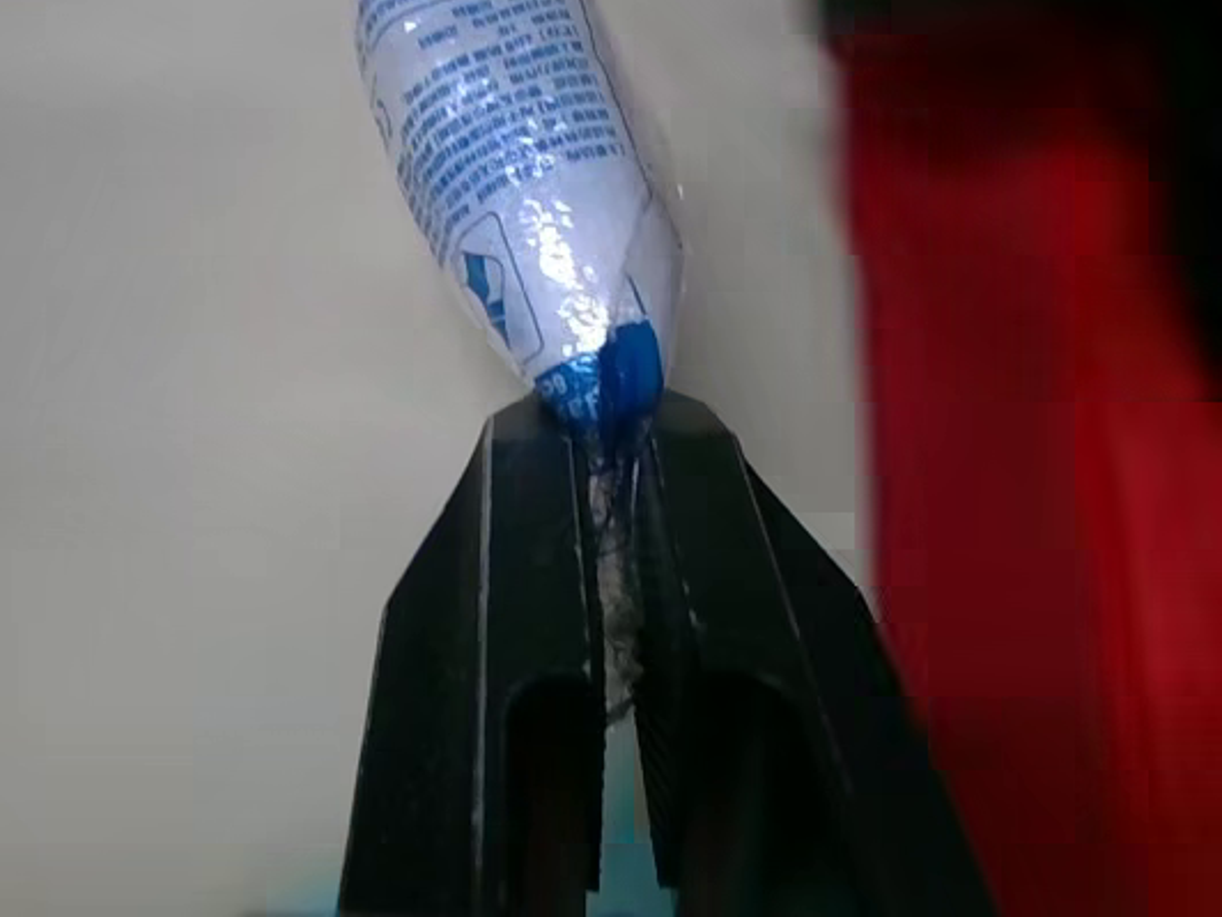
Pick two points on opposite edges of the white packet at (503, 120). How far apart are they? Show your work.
Physical size ≈ 2.9 cm
Endpoints: (392, 160), (618, 80)
Size in the image = √((618 − 392)² + (160 − 80)²) = 240 px
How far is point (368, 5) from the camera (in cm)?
11.3
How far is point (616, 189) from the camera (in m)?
0.097
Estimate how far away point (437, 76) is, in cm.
10.5
